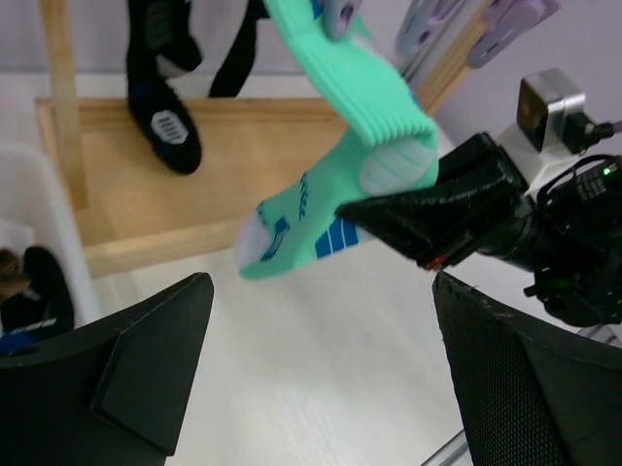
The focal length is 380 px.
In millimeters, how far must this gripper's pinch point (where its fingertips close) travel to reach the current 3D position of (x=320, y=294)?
394

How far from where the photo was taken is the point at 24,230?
15.57 inches

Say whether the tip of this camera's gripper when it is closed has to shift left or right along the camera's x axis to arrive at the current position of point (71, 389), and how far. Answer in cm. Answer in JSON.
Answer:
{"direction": "left", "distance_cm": 4.5}

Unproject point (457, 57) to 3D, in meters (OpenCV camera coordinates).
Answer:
(0.212, -0.264, 0.565)

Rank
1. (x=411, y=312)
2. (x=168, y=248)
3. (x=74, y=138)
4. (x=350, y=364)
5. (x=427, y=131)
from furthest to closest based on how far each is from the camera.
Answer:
(x=411, y=312)
(x=350, y=364)
(x=168, y=248)
(x=74, y=138)
(x=427, y=131)

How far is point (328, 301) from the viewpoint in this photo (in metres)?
0.537

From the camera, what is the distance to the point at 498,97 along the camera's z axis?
827mm

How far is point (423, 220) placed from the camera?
0.934 ft

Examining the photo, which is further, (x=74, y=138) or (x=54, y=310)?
(x=74, y=138)

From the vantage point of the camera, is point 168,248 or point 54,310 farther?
point 168,248

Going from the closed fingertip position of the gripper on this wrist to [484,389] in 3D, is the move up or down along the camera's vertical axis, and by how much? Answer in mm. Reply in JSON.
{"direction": "down", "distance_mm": 23}

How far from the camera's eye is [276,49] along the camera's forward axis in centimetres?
74.8

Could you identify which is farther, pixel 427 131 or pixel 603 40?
pixel 603 40

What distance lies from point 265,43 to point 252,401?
2.063ft

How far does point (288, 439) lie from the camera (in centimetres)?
42.4

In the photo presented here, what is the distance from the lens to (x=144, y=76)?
506mm

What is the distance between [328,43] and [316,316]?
374 millimetres

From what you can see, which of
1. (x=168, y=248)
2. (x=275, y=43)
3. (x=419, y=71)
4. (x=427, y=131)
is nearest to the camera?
(x=427, y=131)

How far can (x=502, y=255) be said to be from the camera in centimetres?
31.0

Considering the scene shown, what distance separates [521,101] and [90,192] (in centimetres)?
48.3

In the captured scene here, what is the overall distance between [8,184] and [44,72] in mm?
278

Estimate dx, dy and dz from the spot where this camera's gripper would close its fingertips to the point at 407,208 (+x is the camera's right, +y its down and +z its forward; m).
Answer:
(0.066, -0.038, 0.128)

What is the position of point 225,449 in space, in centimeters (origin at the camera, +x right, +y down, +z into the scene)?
(-9.5, 22.7, 39.5)

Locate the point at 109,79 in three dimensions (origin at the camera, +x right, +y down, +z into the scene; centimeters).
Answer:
(-32.7, -24.4, 59.4)

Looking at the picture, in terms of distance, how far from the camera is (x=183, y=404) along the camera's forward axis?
0.121m

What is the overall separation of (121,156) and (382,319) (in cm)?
43.6

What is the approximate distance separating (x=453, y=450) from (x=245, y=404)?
0.283 meters
